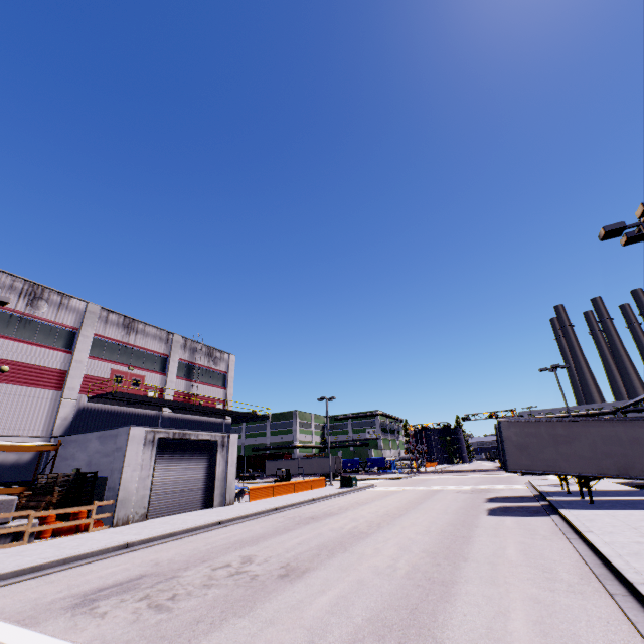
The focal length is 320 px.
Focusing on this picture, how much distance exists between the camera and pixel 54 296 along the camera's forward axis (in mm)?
23406

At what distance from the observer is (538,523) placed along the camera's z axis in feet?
43.5

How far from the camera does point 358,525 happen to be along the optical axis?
48.7 feet

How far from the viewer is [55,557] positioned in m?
10.6

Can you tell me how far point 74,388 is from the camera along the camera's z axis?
23.0 metres

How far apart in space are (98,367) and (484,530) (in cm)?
2713

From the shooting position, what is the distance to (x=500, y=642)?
5078mm

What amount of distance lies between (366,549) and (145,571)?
6.92 m

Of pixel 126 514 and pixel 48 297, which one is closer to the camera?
pixel 126 514

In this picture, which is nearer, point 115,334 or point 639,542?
point 639,542

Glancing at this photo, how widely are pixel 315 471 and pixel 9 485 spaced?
4551 cm

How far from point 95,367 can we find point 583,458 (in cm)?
3186

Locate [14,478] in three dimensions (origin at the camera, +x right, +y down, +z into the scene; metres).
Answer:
(-18.44, 9.38, 19.31)

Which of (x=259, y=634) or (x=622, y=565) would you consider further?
(x=622, y=565)

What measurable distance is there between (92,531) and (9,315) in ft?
49.6

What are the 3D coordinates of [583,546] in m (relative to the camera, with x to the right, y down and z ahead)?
(7.75, 6.67, 9.55)

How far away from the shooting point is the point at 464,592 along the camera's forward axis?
7020 mm

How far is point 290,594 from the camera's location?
7418 mm

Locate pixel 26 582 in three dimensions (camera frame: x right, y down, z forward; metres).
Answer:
(-8.53, 7.52, 9.30)

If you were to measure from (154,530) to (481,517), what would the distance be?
49.9 ft

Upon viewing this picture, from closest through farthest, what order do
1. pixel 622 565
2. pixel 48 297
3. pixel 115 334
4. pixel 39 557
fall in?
1. pixel 622 565
2. pixel 39 557
3. pixel 48 297
4. pixel 115 334

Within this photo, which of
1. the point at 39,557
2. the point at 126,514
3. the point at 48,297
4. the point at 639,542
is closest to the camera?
the point at 639,542

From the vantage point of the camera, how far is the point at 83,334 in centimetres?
2431
